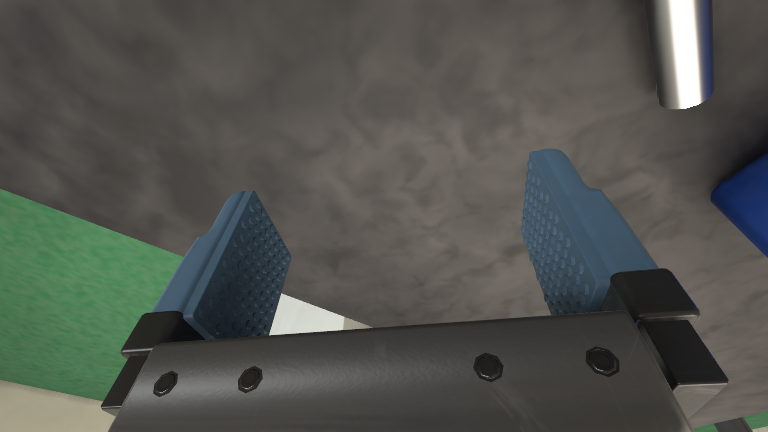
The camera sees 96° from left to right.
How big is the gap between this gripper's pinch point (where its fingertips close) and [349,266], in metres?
0.176

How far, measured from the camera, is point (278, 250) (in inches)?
5.46

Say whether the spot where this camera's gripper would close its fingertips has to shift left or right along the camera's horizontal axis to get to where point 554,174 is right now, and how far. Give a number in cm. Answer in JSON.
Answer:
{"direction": "right", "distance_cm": 4.6}

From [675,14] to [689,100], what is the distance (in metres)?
0.046

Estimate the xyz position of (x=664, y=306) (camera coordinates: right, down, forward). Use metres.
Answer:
(0.053, 0.017, 0.065)

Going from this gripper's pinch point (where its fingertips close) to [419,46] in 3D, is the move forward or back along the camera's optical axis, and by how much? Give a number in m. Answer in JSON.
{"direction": "forward", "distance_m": 0.045}

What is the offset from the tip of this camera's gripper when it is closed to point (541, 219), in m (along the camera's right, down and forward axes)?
(0.044, 0.003, -0.026)

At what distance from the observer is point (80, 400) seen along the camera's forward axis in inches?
110.76

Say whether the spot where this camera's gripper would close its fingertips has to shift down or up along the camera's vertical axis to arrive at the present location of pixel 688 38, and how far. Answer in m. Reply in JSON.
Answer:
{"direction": "up", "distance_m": 0.075}

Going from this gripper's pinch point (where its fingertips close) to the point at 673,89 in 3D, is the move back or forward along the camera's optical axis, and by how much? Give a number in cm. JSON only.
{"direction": "forward", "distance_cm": 3.7}

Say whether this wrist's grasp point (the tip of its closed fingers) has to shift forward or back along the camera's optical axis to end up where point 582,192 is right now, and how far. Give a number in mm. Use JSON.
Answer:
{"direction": "back", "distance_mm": 39}

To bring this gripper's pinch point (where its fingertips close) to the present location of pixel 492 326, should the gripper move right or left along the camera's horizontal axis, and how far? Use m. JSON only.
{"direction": "right", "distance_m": 0.016}

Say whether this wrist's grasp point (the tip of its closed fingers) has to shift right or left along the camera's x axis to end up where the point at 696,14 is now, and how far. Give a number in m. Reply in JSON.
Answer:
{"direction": "right", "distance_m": 0.125}

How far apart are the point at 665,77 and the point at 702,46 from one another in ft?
0.056

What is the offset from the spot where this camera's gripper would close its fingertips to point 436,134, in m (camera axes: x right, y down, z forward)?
(0.028, -0.047, 0.078)

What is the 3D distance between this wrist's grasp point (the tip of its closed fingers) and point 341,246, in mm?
156

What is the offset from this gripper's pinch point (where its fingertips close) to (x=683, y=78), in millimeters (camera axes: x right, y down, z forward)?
(136, -62, 31)

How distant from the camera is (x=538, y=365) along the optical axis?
0.057 m

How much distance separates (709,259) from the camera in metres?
0.278
